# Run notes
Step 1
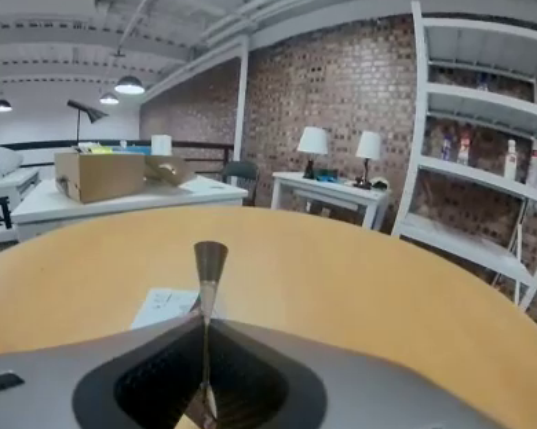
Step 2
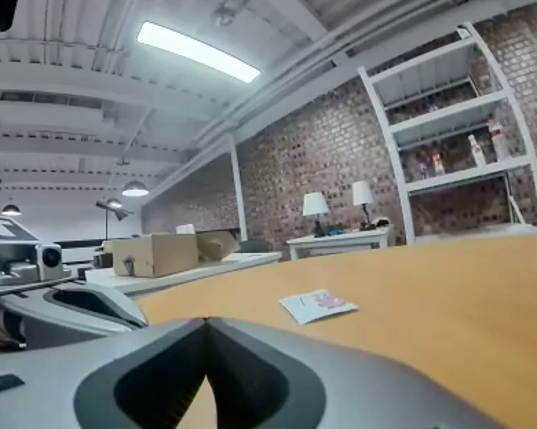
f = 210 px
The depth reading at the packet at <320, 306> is 29.5cm.
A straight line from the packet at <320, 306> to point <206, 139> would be 331.7cm long.
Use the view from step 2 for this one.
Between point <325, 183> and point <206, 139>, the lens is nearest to point <325, 183>.
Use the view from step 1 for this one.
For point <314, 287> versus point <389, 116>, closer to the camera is point <314, 287>.
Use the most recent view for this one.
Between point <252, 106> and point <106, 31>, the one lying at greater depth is point <252, 106>.
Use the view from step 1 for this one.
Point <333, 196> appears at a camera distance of 139.7cm.
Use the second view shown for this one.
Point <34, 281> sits 8.9cm from the camera.
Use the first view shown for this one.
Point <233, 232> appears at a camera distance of 43.8cm.
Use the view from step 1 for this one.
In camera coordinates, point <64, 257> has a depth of 21.5cm.
